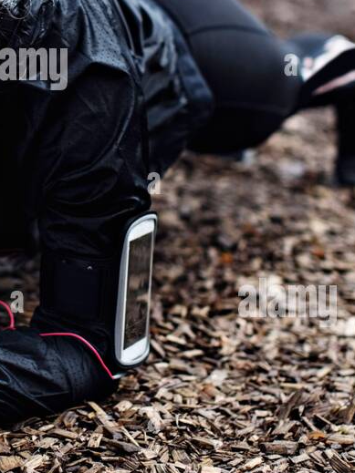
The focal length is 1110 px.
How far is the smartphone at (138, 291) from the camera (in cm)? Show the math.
Edge pixels: (139, 217), (130, 369)
True span across the view: about 27.8 cm
Apparent span = sqrt((139 - 130)^2 + (369 - 217)^2) = 152 px
Depth = focal length * true span / apparent span = 1110 * 27.8 / 152 = 203.0 cm
